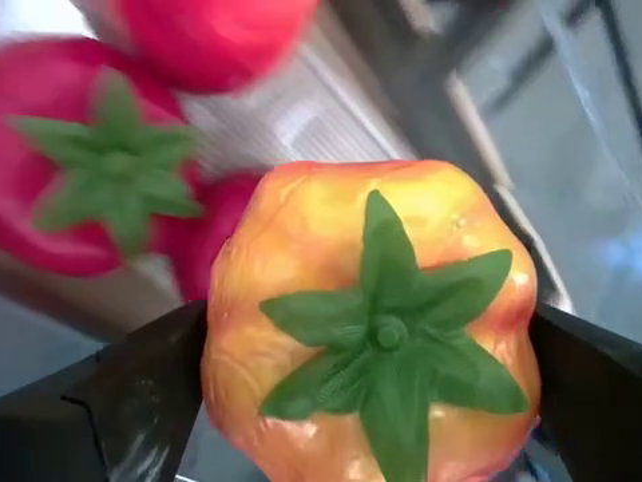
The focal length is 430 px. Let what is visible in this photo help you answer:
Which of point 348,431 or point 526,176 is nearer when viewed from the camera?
point 348,431

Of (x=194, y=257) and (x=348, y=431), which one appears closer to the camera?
(x=348, y=431)

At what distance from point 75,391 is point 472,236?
0.072m

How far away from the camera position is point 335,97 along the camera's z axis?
0.202 metres

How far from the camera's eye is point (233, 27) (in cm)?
11.5

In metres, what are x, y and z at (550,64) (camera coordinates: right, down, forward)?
(0.153, -0.117, 0.290)

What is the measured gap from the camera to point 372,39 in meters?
0.196

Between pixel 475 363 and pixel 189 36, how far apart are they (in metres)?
0.105

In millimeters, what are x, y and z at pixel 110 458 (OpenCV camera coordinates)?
(-31, 32, 63)

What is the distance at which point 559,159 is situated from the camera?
1.070 feet

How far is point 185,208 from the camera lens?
127 mm

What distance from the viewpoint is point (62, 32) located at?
0.151m

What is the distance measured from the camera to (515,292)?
0.083 m

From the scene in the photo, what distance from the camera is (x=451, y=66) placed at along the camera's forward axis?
200 mm

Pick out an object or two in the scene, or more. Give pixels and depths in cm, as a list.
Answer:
- orange pepper (372, 268): 8.2 cm

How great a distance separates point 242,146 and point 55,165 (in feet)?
0.289

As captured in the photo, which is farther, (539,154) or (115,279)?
(539,154)
